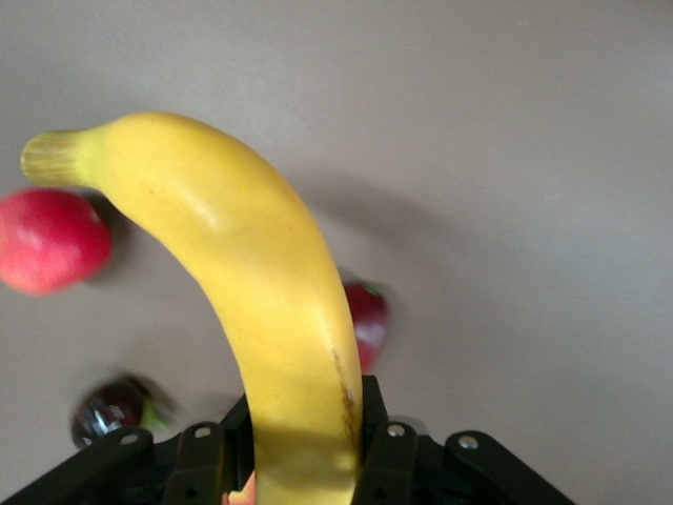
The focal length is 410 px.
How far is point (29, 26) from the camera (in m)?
0.30
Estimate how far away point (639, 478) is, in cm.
38.0
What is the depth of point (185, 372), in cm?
36.7
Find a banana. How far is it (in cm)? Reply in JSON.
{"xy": [183, 179], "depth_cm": 10.3}
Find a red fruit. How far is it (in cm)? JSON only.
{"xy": [55, 239], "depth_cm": 28.1}
